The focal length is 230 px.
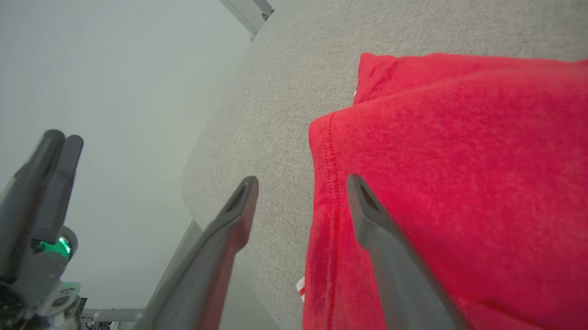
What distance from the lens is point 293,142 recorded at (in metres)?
0.234

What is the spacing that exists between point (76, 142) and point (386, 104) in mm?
194

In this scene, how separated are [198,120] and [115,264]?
55.9 centimetres

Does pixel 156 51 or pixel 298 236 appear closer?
pixel 298 236

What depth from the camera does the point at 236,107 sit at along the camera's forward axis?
0.379 metres

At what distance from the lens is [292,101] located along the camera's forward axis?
26.7 cm

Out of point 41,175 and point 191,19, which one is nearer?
point 41,175

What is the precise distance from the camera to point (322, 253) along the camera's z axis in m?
0.143

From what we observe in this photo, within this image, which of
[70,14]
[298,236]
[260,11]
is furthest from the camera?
[260,11]

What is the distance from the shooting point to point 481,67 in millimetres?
133

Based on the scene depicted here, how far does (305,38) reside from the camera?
1.058 ft

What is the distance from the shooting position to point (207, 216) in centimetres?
30.2

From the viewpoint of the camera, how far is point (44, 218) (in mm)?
126

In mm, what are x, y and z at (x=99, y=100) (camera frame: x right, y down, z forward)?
(-595, -196, 677)

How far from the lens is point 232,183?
0.956ft

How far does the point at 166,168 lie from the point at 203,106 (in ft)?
0.895

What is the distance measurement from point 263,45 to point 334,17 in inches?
7.29

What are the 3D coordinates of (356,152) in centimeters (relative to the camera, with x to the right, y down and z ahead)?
(3.9, -0.7, 14.0)

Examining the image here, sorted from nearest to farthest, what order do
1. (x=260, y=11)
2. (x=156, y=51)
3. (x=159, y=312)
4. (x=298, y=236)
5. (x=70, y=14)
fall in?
(x=159, y=312), (x=298, y=236), (x=70, y=14), (x=156, y=51), (x=260, y=11)

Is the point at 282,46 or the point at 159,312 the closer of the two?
the point at 159,312

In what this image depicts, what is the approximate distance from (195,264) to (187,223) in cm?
82.1

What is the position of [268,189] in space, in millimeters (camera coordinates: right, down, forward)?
(-26, 26, 235)

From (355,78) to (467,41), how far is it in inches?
3.40
